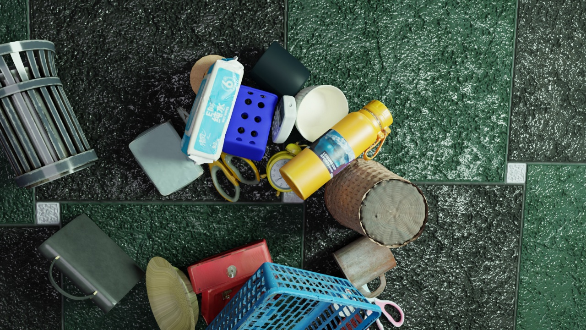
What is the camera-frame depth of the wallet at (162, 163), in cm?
83.6
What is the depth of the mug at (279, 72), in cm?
83.3
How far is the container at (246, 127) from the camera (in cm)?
81.0
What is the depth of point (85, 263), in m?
0.732
